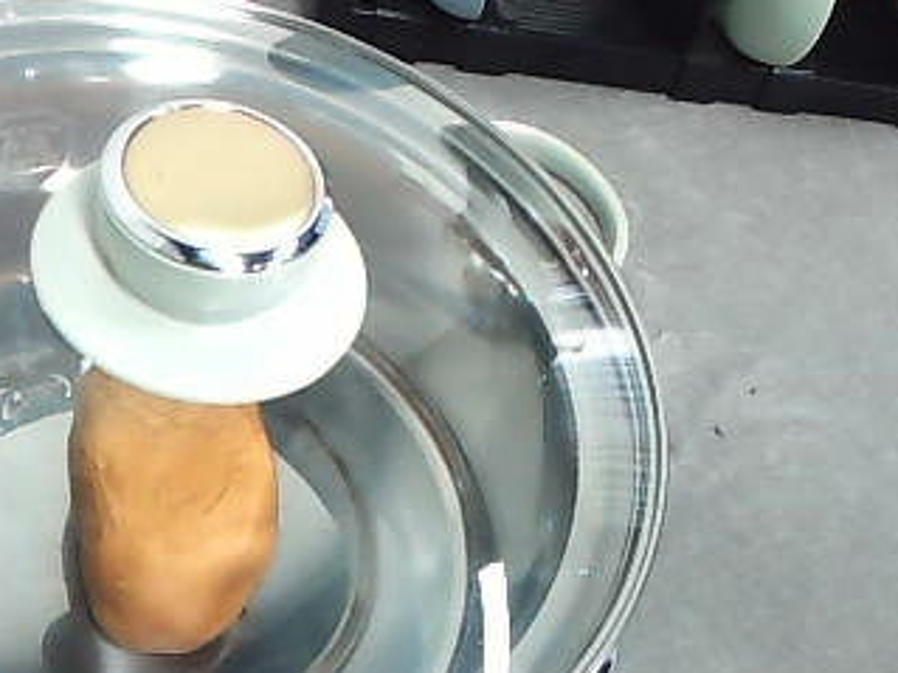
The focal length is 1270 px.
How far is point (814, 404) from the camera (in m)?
0.546
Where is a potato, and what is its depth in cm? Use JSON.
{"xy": [175, 482], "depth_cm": 32.0}
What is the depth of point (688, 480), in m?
0.504
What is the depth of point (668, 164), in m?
0.609
